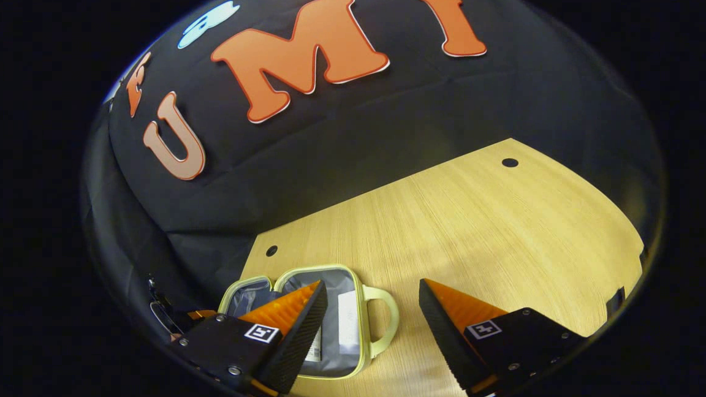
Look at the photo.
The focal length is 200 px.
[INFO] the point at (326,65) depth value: 32 cm
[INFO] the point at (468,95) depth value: 40 cm
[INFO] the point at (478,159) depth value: 53 cm
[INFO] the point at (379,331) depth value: 28 cm
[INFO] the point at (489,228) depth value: 35 cm
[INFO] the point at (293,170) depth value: 52 cm
